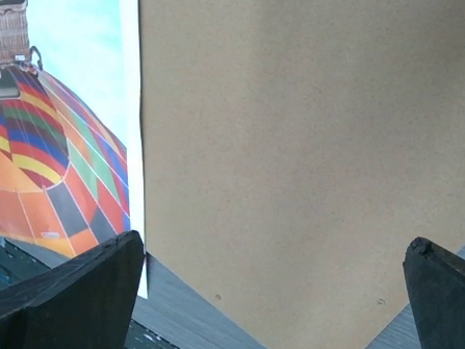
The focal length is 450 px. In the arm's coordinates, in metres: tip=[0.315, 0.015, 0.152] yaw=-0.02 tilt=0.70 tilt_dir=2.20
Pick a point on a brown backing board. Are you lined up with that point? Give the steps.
Brown backing board: at (369, 79)
Where the gripper would land, going straight down: (375, 157)
Error right in the picture ≈ -0.004 m
Error up in the picture ≈ 0.044 m
Picture right, in the arm's axes = (cos(yaw), sin(yaw)) = (cos(-0.02), sin(-0.02)) = (1.000, -0.020)
Picture up, in the arm's axes = (-sin(yaw), cos(yaw)) = (0.020, 1.000)
Move = error right × picture right + error up × picture up = -0.004 × (1.000, -0.020) + 0.044 × (0.020, 1.000) = (-0.003, 0.044) m
New position = tip + move = (0.315, 0.015) + (-0.003, 0.044) = (0.312, 0.059) m
Length of the move = √((-0.003)² + 0.044²) = 0.044 m
Lined up (within 0.02 m)? 0.044 ≥ 0.02, so no
